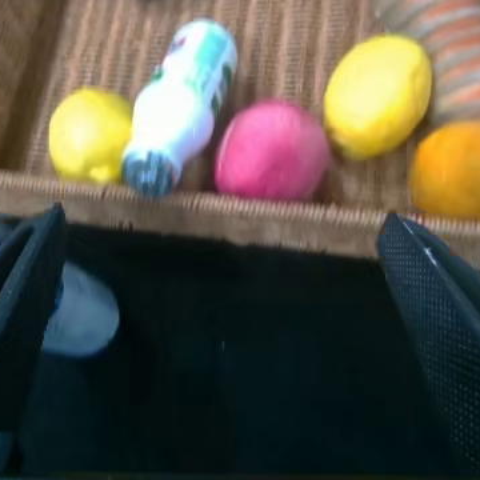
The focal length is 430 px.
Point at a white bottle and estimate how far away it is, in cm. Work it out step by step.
Pixel: (180, 102)
Endpoints: (141, 92), (214, 122)
Span in the image = sqrt((214 - 141)**2 + (122 - 92)**2) = 79 px
Real span ~ 4.8 cm
Depth = focal length * real span / span in the image = 430 * 4.8 / 79 = 26.1 cm
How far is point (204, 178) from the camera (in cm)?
31.2
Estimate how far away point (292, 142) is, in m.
0.252
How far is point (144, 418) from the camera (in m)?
0.281
